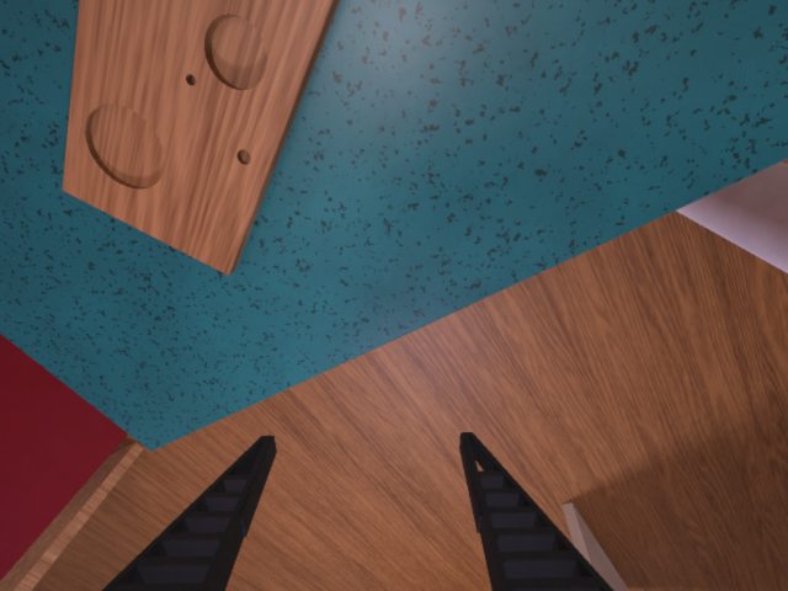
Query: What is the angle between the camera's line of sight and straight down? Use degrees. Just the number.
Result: 30
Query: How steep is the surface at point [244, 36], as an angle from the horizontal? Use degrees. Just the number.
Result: 0
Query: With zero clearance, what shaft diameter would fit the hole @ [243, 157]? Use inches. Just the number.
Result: 0.3
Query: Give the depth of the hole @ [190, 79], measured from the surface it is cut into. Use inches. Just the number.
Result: 0.2
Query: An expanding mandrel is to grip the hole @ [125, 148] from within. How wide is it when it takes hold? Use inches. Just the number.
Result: 1.6
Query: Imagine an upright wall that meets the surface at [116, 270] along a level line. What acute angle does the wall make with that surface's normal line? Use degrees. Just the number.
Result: 0
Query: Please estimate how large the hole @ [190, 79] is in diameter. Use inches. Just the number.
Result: 0.2
